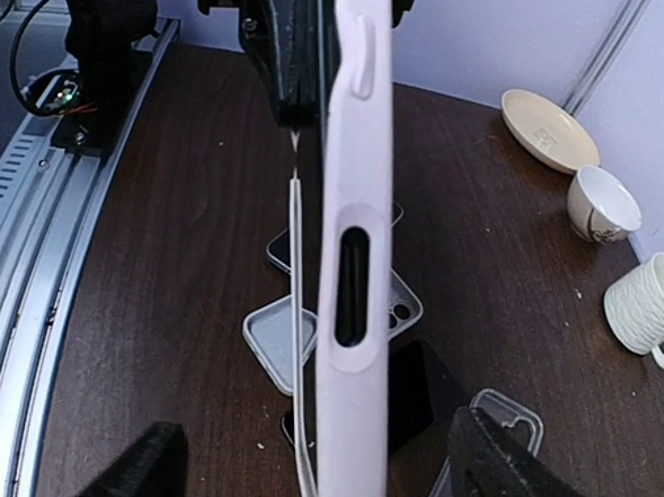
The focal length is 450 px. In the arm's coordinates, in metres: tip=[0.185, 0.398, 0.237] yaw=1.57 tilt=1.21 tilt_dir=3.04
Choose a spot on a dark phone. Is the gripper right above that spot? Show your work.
Dark phone: at (425, 394)
Spot straight below the gripper: (317, 438)
Gap right in the picture ≈ 0.148 m
Gap up in the picture ≈ 0.094 m
Picture right, in the arm's axes = (cos(yaw), sin(yaw)) = (cos(1.57), sin(1.57)) = (0.001, 1.000)
Picture up, in the arm's axes = (-sin(yaw), cos(yaw)) = (-1.000, 0.001)
Move = gap right × picture right + gap up × picture up = 0.148 × (0.001, 1.000) + 0.094 × (-1.000, 0.001) = (-0.094, 0.148) m
New position = tip + move = (0.185, 0.398) + (-0.094, 0.148) = (0.091, 0.546) m
Length of the move = √((-0.094)² + 0.148²) = 0.175 m
Lined up (within 0.02 m)? 0.175 ≥ 0.02, so no
